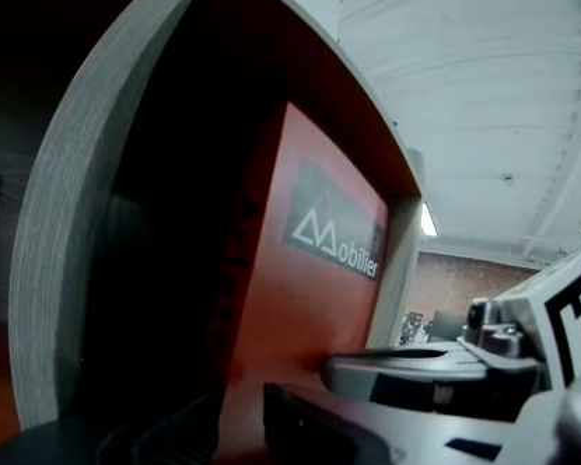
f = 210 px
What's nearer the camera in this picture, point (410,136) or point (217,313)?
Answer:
Closer: point (217,313)
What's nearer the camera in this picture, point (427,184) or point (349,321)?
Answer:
Closer: point (349,321)
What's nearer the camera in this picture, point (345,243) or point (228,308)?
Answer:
Closer: point (228,308)
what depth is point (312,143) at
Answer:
Depth: 14.3 cm.
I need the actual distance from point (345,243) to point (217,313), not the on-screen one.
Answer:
Just about 10.3 cm.
